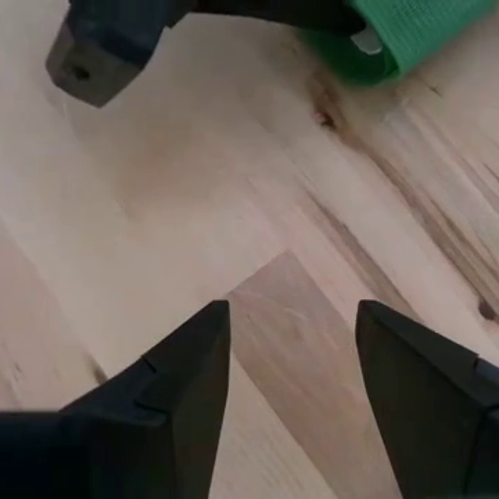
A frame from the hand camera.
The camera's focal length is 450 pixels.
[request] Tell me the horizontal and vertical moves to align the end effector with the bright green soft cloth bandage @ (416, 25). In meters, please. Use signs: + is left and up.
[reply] -0.054, 0.076
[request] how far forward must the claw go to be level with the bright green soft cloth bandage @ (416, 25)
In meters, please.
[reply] 0.102
